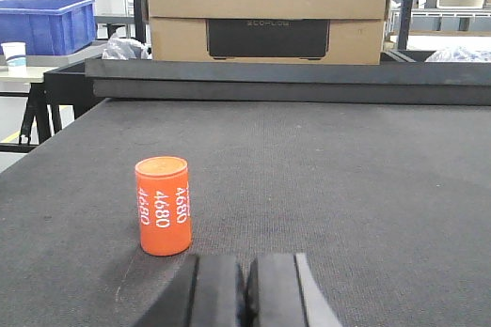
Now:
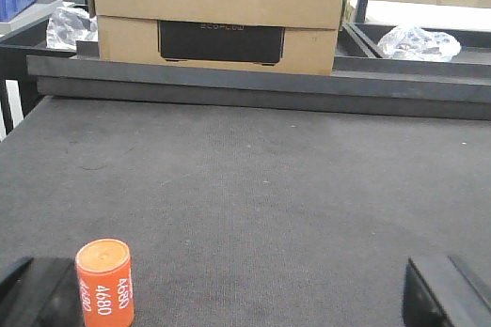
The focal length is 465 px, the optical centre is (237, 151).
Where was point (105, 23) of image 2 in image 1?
[158, 25]
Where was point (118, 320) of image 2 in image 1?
[175, 237]
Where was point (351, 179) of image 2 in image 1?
[408, 148]
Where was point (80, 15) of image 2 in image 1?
[132, 44]
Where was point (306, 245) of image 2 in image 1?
[366, 194]
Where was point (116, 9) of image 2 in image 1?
[167, 10]
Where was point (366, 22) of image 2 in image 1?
[408, 49]
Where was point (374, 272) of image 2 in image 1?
[444, 213]
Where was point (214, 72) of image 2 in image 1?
[261, 67]
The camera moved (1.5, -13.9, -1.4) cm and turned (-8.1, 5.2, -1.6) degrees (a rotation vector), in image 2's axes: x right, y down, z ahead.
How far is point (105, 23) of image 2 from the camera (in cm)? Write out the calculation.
Same point in image 1: (158, 25)
Lens distortion: small
Corrected for the turn = (158, 25) rotated by (8.1, -5.2, 1.6) degrees = (113, -55)
Disparity in y = -55 - 23 = -78 px
Pixels from centre = -55 - 151 = -206 px
Depth = (focal length * move down - pixels from centre * move ahead) / disparity = (465 * (-13.9) - (-206) * (-1.4)) / (-78) = (-6463.5 - 288.4) / (-78) = -6751.9 / (-78) = 86.6 cm
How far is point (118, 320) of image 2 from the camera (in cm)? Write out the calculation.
Same point in image 1: (175, 237)
Lens distortion: small
Corrected for the turn = (175, 237) rotated by (8.1, -5.2, 1.6) degrees = (131, 169)
Disparity in y = 169 - 320 = -151 px
Pixels from centre = 169 - 151 = 18 px
Depth = (focal length * move down - pixels from centre * move ahead) / disparity = (465 * (-13.9) - 18 * (-1.4)) / (-151) = (-6463.5 - (-25.2)) / (-151) = -6438.3 / (-151) = 42.6 cm
